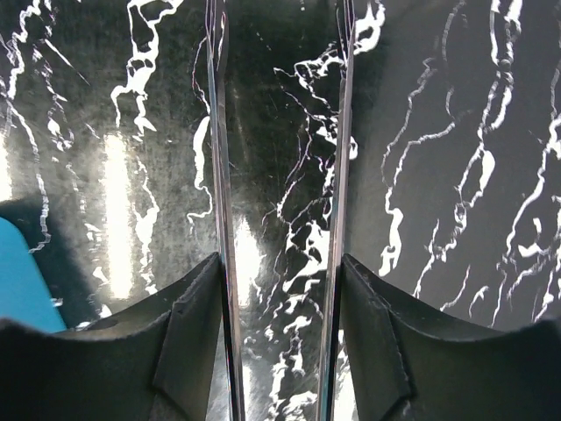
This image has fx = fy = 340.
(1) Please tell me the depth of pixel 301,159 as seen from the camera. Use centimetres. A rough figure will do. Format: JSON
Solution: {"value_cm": 23}
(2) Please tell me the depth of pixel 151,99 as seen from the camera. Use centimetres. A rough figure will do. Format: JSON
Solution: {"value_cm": 21}
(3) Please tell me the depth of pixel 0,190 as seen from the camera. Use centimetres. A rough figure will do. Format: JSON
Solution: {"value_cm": 23}
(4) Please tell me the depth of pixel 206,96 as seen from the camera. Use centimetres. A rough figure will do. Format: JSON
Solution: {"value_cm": 22}
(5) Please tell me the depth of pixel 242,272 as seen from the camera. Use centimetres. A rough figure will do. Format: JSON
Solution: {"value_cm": 25}
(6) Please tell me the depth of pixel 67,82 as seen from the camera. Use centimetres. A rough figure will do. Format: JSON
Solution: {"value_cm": 21}
